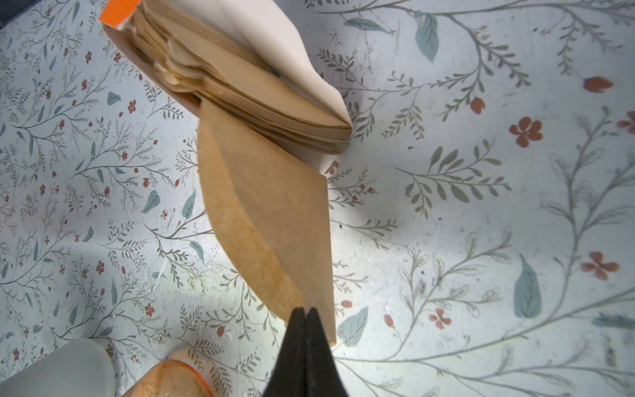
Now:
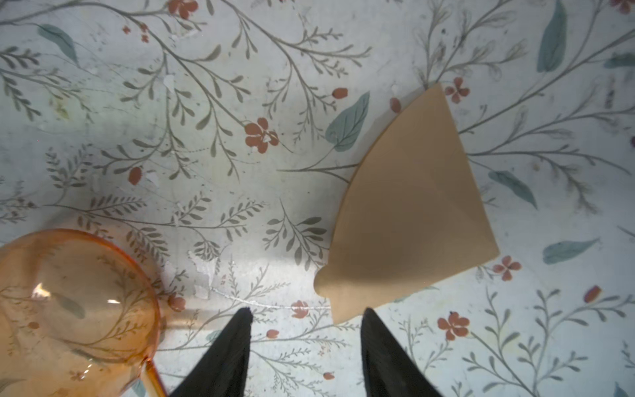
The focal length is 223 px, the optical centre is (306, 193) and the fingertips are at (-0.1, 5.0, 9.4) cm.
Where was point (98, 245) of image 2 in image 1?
[194, 375]
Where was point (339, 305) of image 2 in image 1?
out of view
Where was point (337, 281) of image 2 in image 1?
out of view
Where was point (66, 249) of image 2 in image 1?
[178, 370]
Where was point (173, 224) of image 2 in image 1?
[237, 370]
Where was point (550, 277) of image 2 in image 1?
out of view
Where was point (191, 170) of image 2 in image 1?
[251, 335]
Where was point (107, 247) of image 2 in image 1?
[198, 377]
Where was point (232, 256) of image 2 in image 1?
out of view
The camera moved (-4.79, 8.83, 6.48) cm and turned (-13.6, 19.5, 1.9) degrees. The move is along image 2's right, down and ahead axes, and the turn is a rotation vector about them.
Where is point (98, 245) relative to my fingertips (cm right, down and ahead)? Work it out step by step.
Match in image 1: (194, 375)
Lens distortion: small, but non-square pixels can throw off triangulation
Depth ≈ 13.3 cm
Right of the camera ≈ -12.4 cm
Down from the camera ≈ 2.9 cm
Offset = (right, down, depth) - fingertips = (-12.4, 2.9, 13.3) - (-0.1, 5.0, 9.4) = (-12.3, -2.1, 3.9) cm
If I closed now, would that point be between the fingertips? no
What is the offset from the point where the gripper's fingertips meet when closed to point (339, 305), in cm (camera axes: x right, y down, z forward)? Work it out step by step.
Match in image 1: out of view, so can't triangulate
Depth ≈ 14.1 cm
Right of the camera ≈ 2.1 cm
Down from the camera ≈ 6.6 cm
Offset = (right, down, depth) - fingertips = (2.1, 6.6, 14.1) - (-0.1, 5.0, 9.4) = (2.2, 1.6, 4.7) cm
If I closed now, would that point be between the fingertips? no
